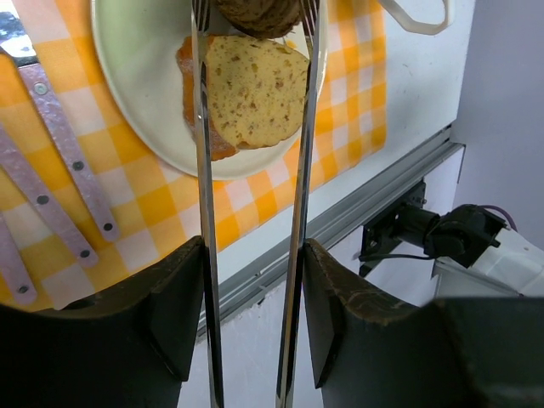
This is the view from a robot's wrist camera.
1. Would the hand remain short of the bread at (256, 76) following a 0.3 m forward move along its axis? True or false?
False
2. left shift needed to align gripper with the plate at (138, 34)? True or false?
True
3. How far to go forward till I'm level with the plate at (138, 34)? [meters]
~0.129 m
